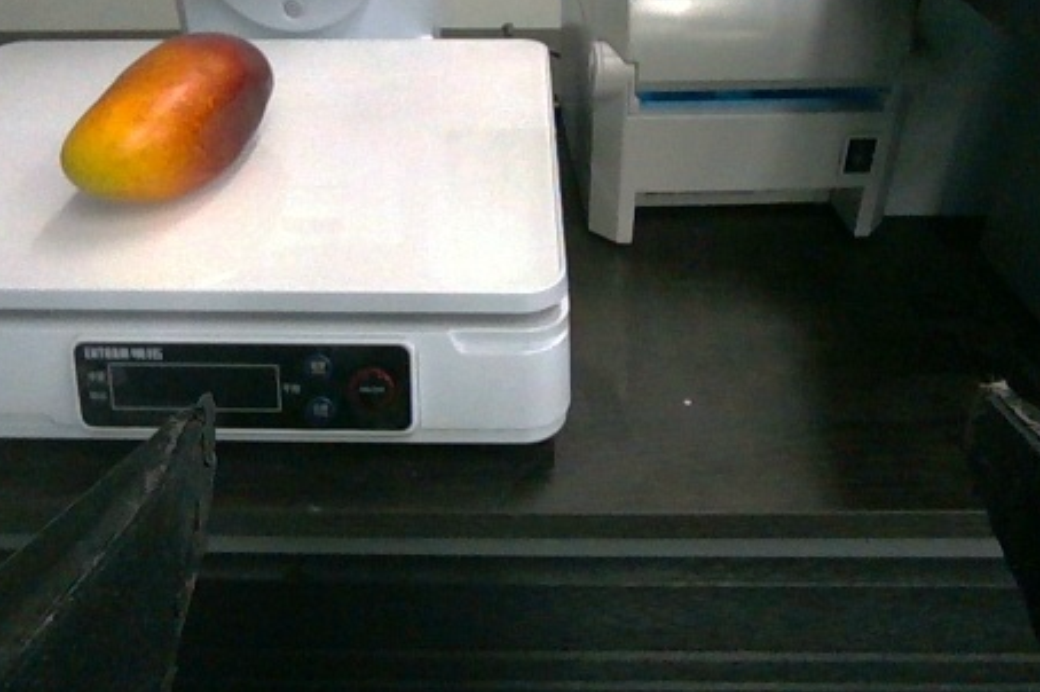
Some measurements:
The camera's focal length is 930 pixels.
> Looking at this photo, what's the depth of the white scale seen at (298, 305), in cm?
34.9 cm.
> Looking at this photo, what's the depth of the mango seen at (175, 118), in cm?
38.5 cm.
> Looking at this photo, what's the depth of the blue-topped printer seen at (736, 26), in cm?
47.6 cm.
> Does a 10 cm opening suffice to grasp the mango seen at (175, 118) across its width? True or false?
True.
